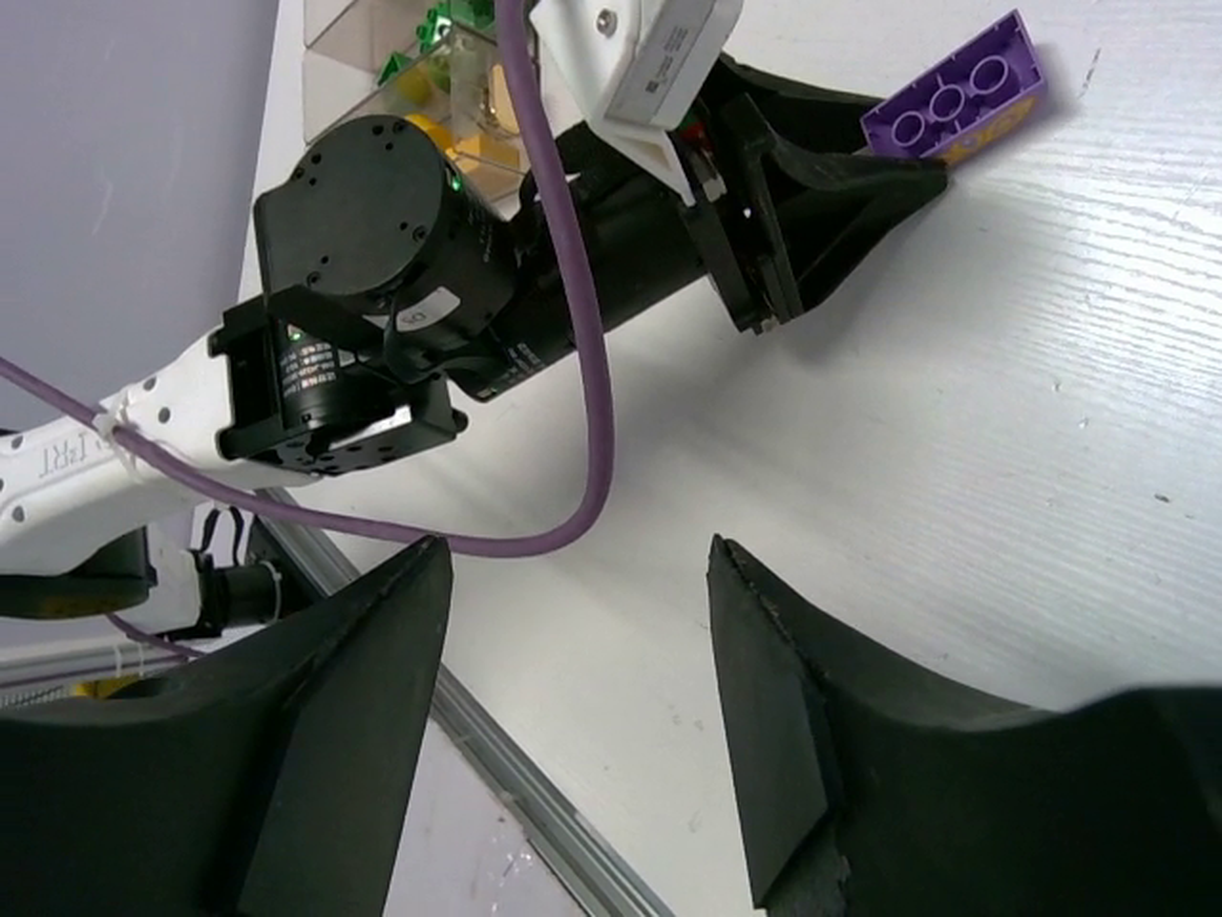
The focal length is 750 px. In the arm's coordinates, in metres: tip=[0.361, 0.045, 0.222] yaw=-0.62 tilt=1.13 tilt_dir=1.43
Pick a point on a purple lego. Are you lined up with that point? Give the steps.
Purple lego: at (986, 86)
Spot straight below the gripper: (961, 531)
Offset right in the image ≈ 0.020 m
Offset up in the image ≈ 0.164 m
Image right, in the arm's axes = (cos(yaw), sin(yaw)) = (cos(-0.62), sin(-0.62)) = (0.814, -0.581)
Image up, in the arm's axes = (-sin(yaw), cos(yaw)) = (0.581, 0.814)
Move = offset right * image right + offset up * image up = 0.020 * (0.814, -0.581) + 0.164 * (0.581, 0.814) = (0.112, 0.122) m
Target = tip + move = (0.361, 0.045) + (0.112, 0.122) = (0.473, 0.167) m
Distance to move = sqrt(0.112^2 + 0.122^2) = 0.166 m
Lined up (within 0.02 m)? 0.166 >= 0.02, so no
